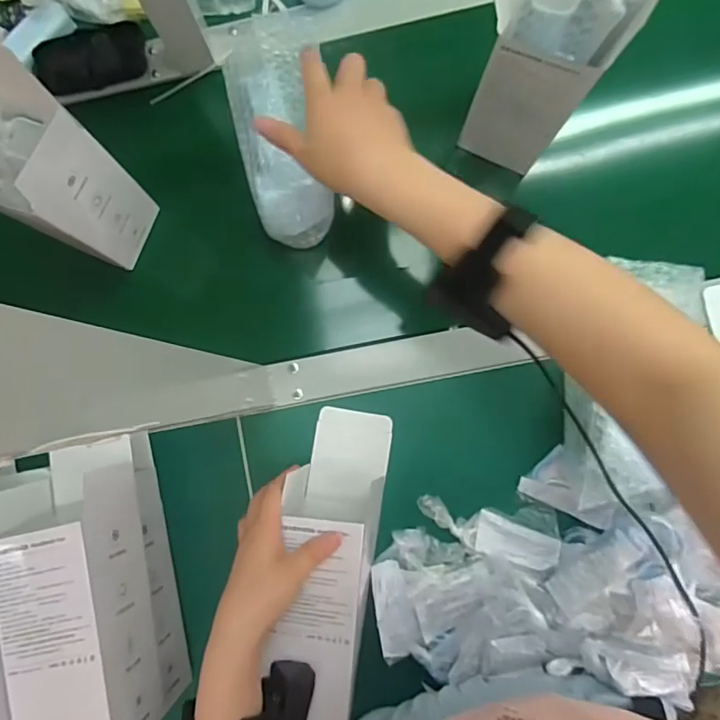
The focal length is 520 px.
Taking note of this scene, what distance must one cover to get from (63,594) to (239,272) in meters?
0.312

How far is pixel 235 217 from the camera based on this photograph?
503 mm

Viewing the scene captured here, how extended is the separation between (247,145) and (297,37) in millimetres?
107

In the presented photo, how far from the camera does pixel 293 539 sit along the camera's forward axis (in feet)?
1.359

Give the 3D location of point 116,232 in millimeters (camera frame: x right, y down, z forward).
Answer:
(-221, -116, 453)

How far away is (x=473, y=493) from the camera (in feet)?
1.630

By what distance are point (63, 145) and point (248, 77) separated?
18.4cm

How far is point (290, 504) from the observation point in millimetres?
479

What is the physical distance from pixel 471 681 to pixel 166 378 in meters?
0.357

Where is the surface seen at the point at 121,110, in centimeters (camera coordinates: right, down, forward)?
(-23.7, -24.6, 49.2)

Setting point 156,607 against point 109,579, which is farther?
point 156,607

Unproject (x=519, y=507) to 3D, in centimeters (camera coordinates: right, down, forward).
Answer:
(14.1, 13.1, 48.9)

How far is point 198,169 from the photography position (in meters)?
0.490

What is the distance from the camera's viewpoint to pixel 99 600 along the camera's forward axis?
13.99 inches

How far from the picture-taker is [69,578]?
348 millimetres

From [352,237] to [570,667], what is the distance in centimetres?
42.2

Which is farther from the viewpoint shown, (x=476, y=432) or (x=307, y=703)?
(x=476, y=432)

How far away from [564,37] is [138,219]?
375mm

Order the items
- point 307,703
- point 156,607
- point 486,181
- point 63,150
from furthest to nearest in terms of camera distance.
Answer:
point 486,181, point 156,607, point 307,703, point 63,150

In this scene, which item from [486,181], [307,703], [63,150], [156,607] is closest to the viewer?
[63,150]

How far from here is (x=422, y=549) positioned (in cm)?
47.3

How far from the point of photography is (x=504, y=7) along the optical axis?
0.338 m
